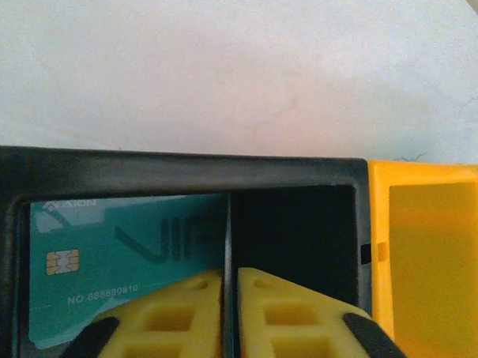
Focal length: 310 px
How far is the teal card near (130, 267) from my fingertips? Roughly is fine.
5 cm

